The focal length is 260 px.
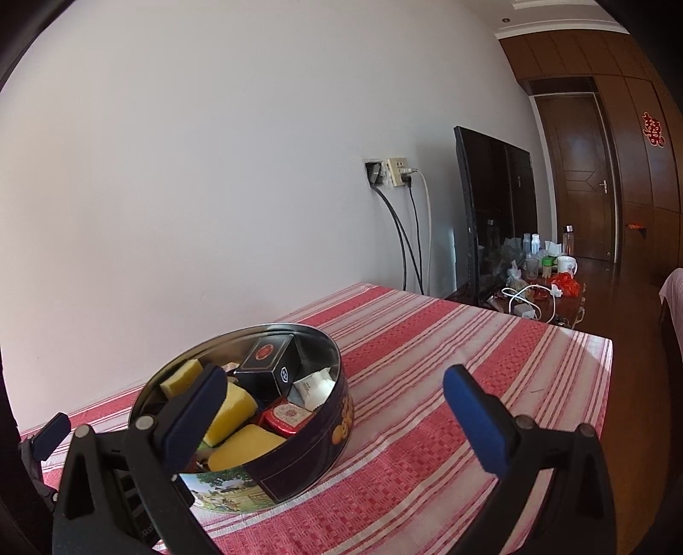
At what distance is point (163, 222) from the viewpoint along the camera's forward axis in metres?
0.40

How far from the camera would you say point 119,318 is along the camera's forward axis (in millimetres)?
371

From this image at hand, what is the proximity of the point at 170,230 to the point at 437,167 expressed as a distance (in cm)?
86.0

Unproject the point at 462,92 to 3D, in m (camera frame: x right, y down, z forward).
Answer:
(0.616, -0.966, 0.878)

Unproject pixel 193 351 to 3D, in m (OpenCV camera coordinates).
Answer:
(-0.208, 0.087, 0.339)

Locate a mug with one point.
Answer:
(567,266)

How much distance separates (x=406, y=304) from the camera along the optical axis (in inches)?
19.55

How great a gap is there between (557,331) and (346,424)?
0.33 m

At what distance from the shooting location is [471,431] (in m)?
0.07

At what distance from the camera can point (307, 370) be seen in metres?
0.35

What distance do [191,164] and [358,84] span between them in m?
0.52

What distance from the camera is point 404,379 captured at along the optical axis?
0.30 meters

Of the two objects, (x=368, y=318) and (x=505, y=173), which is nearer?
(x=368, y=318)

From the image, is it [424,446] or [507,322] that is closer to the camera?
[424,446]

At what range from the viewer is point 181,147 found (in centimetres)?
38.4

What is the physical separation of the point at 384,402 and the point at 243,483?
17.6 centimetres

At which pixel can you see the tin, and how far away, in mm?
[299, 448], 171 mm

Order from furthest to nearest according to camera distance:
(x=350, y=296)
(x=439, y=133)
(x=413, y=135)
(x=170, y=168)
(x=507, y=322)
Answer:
1. (x=439, y=133)
2. (x=413, y=135)
3. (x=350, y=296)
4. (x=170, y=168)
5. (x=507, y=322)

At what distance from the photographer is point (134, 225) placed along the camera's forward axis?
0.36 m

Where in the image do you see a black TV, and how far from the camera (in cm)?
(495,214), 72.4 cm
